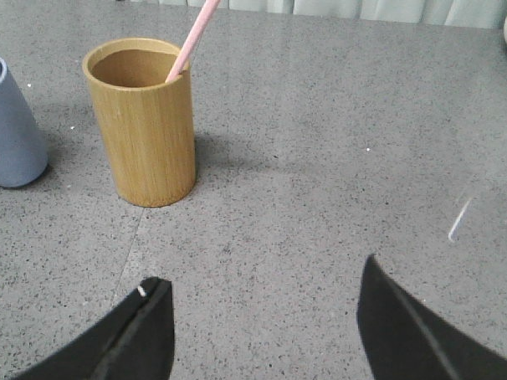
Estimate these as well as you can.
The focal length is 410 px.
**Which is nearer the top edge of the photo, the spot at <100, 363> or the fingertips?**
The fingertips

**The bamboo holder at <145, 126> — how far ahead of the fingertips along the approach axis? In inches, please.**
Around 8.8 inches

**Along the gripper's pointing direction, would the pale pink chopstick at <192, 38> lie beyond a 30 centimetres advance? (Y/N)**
N

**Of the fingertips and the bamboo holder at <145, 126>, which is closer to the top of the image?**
The bamboo holder at <145, 126>

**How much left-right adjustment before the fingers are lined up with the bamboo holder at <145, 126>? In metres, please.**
Left 0.091 metres

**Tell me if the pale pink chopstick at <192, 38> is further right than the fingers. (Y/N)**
N

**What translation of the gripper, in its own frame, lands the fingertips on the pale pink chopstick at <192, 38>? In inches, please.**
Left 2.0 inches / up 2.7 inches / forward 8.5 inches

